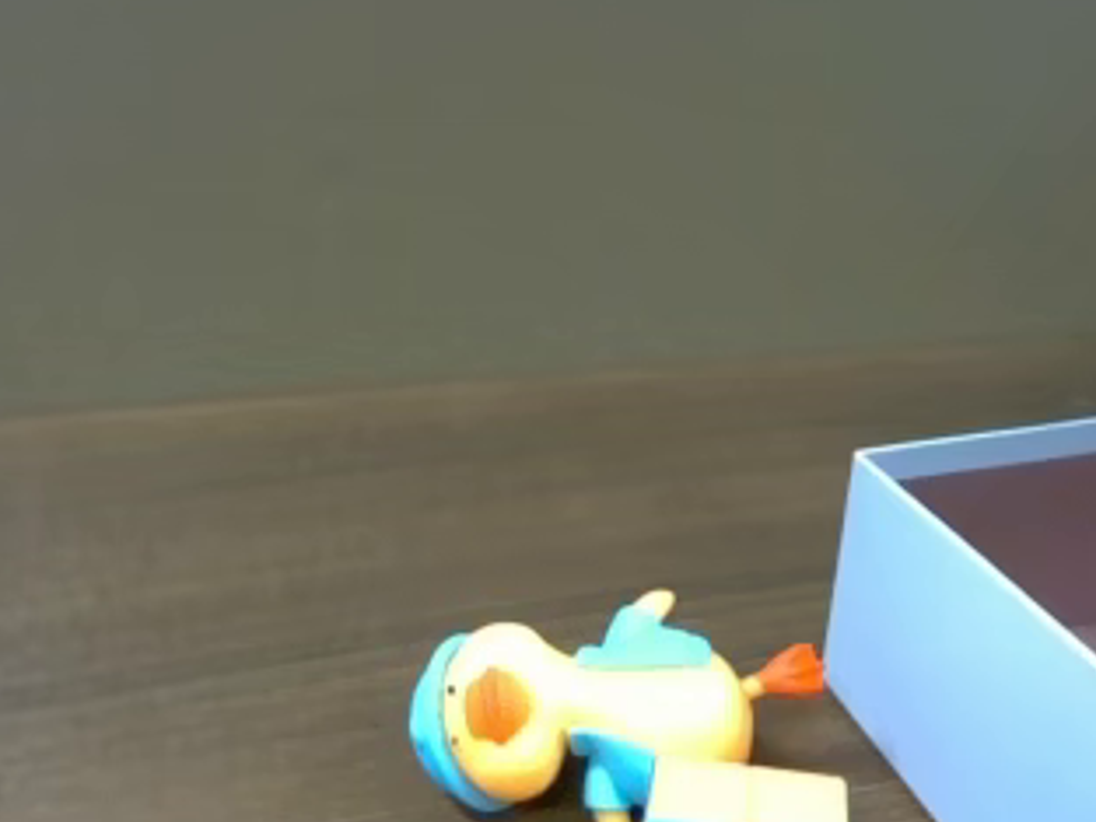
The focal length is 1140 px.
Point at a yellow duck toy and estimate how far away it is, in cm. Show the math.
Pixel: (635, 701)
Endpoints: (423, 761), (821, 681)
Apparent span = sqrt((821 - 423)^2 + (761 - 681)^2) = 406 px
Real span: about 12.2 cm
Depth = focal length * real span / apparent span = 1140 * 12.2 / 406 = 34.3 cm
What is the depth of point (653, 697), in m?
0.327
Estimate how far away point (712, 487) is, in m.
0.532
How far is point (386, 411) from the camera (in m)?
0.597
